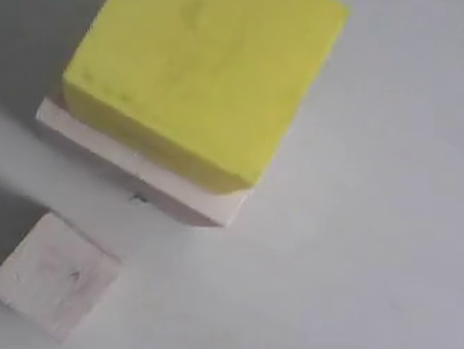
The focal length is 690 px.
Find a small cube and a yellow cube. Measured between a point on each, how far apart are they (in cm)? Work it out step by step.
Small cube: pixel (55, 276), depth ≈ 27.8 cm
Yellow cube: pixel (198, 58), depth ≈ 19.1 cm
Difference in the image plane ≈ 9.1 cm
Depth difference = 27.8 - 19.1 = 8.7 cm
Distance = √(difference in the image plane² + depth difference²) = √(9.1² + 8.7²) = 12.6 cm
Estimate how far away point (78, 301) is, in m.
0.280
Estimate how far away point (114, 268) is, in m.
0.285
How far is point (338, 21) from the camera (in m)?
0.199
